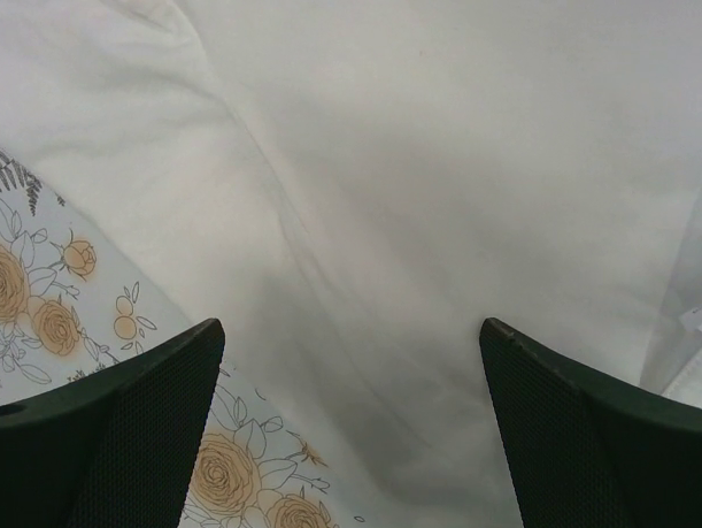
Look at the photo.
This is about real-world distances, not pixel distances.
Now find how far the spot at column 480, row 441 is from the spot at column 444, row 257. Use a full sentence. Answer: The distance separating the spot at column 444, row 257 and the spot at column 480, row 441 is roughly 2.6 inches.
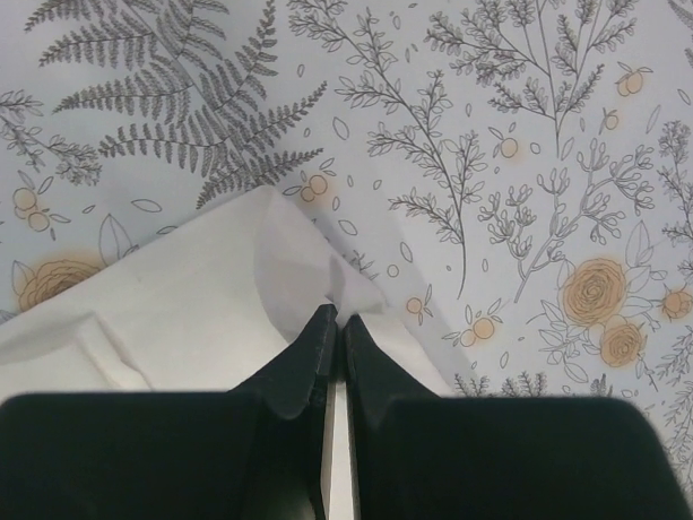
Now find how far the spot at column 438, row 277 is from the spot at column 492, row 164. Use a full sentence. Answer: The distance separating the spot at column 492, row 164 and the spot at column 438, row 277 is roughly 2.4 inches.
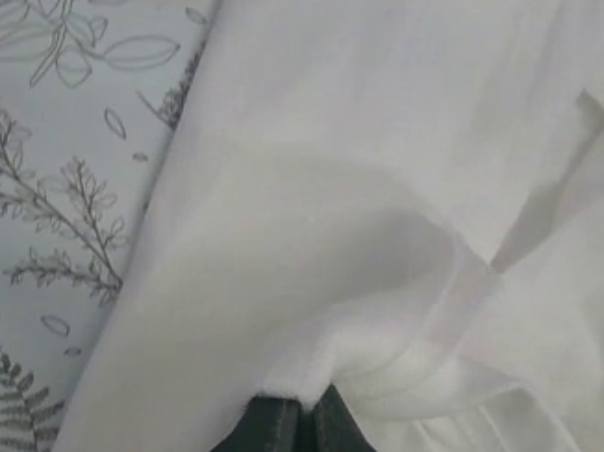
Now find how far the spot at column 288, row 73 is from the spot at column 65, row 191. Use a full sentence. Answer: The distance separating the spot at column 65, row 191 and the spot at column 288, row 73 is roughly 2.8 inches.
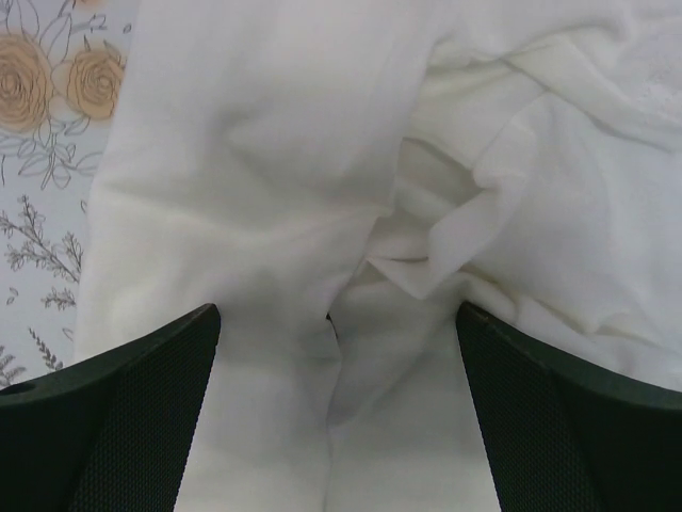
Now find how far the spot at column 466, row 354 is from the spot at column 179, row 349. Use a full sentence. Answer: The distance separating the spot at column 179, row 349 and the spot at column 466, row 354 is roughly 3.6 inches.
